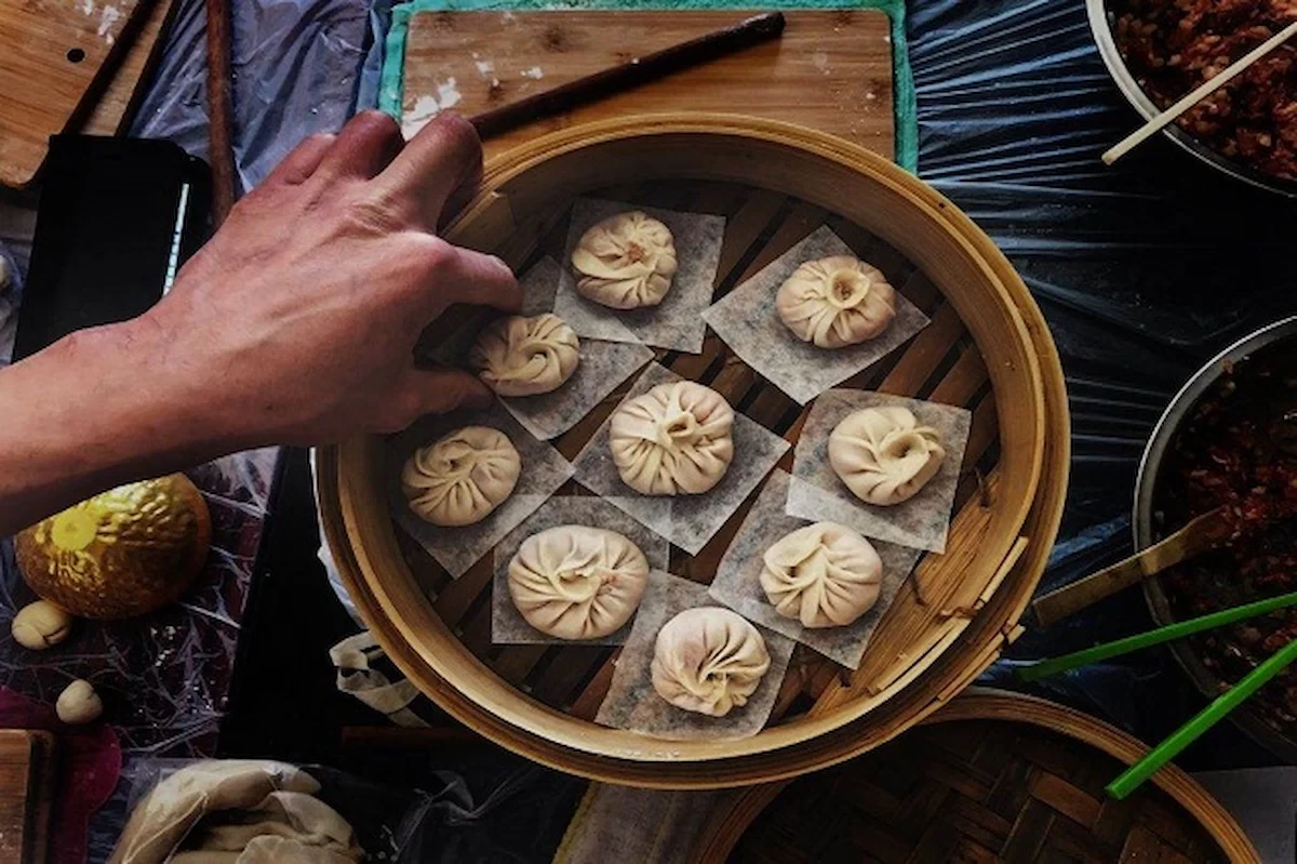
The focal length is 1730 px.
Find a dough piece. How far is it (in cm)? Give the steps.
Position in the image: (577, 582)
Edges: (508, 583), (647, 579)
Apparent size = sqrt((647 - 508)**2 + (583 - 579)**2) = 139 px
Physical size ~ 5.8 cm
Depth = focal length * physical size / apparent size = 1730 * 5.8 / 139 = 72.2 cm
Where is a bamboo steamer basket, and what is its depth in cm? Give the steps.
Position in the image: (935, 363)
Edges: (463, 721), (981, 234)
Apparent size = sqrt((981 - 463)**2 + (721 - 234)**2) = 711 px
Physical size ~ 29.2 cm
Depth = focal length * physical size / apparent size = 1730 * 29.2 / 711 = 71.0 cm
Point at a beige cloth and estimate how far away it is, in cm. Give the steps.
Position in the image: (238, 818)
Edges: (125, 825), (344, 820)
Apparent size = sqrt((344 - 125)**2 + (825 - 820)**2) = 219 px
Physical size ~ 9.5 cm
Depth = focal length * physical size / apparent size = 1730 * 9.5 / 219 = 75.0 cm
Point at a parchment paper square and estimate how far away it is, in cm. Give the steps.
Position in the image: (789, 350)
Edges: (703, 314), (903, 343)
Apparent size = sqrt((903 - 703)**2 + (343 - 314)**2) = 202 px
Physical size ~ 8.8 cm
Depth = focal length * physical size / apparent size = 1730 * 8.8 / 202 = 75.4 cm
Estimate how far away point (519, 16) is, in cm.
84.0
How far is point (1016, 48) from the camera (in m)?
0.863
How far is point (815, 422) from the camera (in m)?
0.744
